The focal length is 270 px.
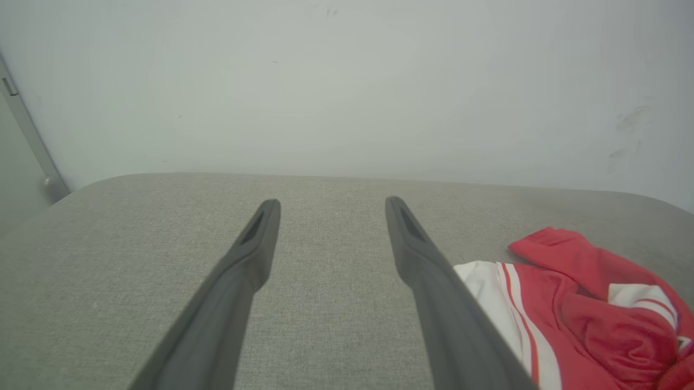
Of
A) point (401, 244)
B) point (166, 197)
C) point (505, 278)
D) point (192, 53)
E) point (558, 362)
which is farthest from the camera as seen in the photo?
point (192, 53)

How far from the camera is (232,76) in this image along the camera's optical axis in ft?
1.740

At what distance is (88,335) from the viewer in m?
0.196

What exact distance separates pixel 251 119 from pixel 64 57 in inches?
15.14

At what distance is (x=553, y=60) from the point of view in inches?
21.30

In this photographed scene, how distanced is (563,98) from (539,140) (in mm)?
103

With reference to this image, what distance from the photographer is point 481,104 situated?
58.0 cm

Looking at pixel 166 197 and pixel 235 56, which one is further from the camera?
pixel 235 56

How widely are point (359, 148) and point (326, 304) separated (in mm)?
434

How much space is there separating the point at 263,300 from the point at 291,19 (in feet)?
1.588

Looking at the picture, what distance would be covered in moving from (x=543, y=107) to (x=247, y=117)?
66.5cm

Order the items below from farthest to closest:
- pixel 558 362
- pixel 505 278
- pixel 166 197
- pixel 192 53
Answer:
1. pixel 192 53
2. pixel 166 197
3. pixel 505 278
4. pixel 558 362

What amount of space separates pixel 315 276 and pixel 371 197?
6.69 inches

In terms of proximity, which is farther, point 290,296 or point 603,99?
point 603,99

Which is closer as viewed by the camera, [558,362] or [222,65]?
[558,362]

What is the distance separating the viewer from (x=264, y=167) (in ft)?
2.081

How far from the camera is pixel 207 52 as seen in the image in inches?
19.97

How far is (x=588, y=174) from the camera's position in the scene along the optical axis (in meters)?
0.685

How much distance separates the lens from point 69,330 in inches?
7.82

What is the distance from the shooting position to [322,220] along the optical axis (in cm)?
33.6

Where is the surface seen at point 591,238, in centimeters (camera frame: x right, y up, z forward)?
(33.2, -7.0, 34.1)

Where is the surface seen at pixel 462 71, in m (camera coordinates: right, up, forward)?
(0.245, 0.239, 0.545)

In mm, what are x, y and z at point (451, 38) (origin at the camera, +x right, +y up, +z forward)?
(210, 291, 512)
